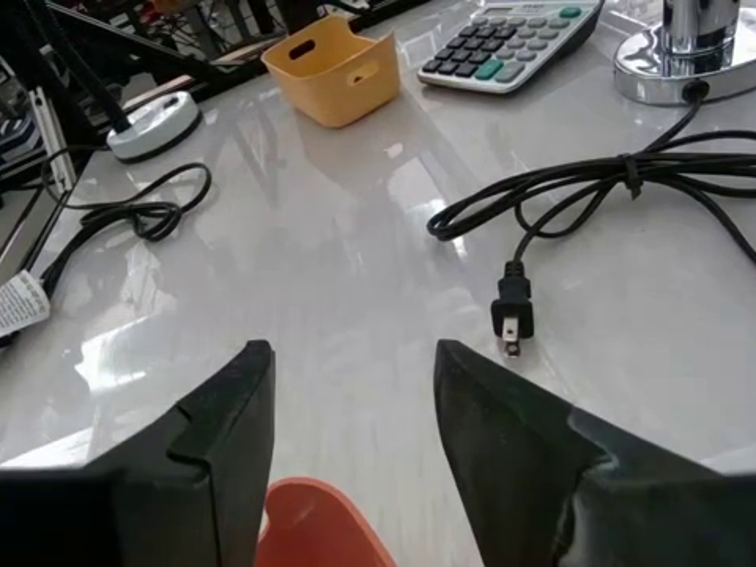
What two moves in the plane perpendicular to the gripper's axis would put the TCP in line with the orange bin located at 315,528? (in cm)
left 1.1, down 9.1

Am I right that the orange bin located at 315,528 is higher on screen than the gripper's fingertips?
no

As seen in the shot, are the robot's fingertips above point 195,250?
no

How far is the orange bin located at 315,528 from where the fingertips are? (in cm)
10.3

